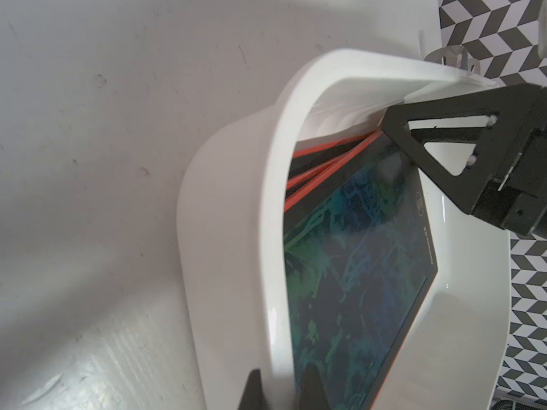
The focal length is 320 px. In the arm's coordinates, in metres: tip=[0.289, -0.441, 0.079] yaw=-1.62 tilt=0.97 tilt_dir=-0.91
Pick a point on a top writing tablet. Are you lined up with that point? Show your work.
Top writing tablet: at (356, 263)
Spot straight below the gripper: (156, 346)
Gap right in the picture ≈ 0.089 m
Gap up in the picture ≈ 0.030 m
Picture right, in the arm's axes = (cos(yaw), sin(yaw)) = (cos(-1.62), sin(-1.62)) = (-0.049, -0.999)
Picture up, in the arm's axes = (-sin(yaw), cos(yaw)) = (0.999, -0.049)
Move = gap right · picture right + gap up · picture up = 0.089 · (-0.049, -0.999) + 0.030 · (0.999, -0.049) = (0.026, -0.090) m
New position = tip + move = (0.289, -0.441) + (0.026, -0.090) = (0.315, -0.531) m
Length of the move = √(0.026² + (-0.090)²) = 0.094 m
Lined up (within 0.02 m)? 0.094 ≥ 0.02, so no
